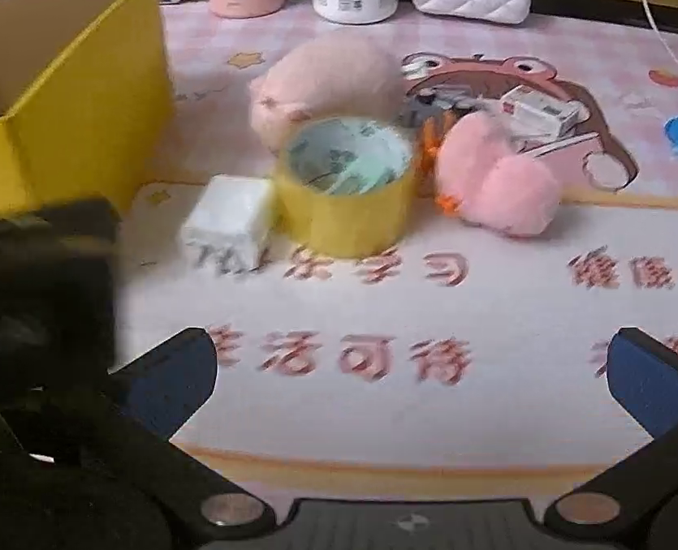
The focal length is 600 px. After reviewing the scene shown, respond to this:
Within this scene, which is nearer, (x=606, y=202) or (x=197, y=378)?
(x=197, y=378)

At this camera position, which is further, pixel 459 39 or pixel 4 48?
pixel 459 39

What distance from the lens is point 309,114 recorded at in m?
0.368

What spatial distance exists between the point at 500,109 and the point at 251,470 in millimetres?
341

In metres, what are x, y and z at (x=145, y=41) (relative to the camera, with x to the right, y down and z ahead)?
(-0.136, -0.154, 0.377)

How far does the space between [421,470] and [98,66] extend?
0.270 meters

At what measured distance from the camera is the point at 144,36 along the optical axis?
14.68 inches

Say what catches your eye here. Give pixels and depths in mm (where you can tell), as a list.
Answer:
- little white charger block (228, 223): 320 mm
- tape roll (346, 182)

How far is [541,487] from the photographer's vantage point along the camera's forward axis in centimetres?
23.5

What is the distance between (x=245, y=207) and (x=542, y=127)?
23.7 centimetres

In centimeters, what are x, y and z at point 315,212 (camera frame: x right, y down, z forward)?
(-1.3, -3.3, 32.2)

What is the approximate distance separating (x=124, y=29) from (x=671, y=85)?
478 mm

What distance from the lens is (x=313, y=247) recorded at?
340 millimetres

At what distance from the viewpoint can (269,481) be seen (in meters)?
0.244

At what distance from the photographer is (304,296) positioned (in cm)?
31.9

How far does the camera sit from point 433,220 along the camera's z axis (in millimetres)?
359

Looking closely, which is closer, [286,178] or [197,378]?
[197,378]

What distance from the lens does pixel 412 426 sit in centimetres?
26.1
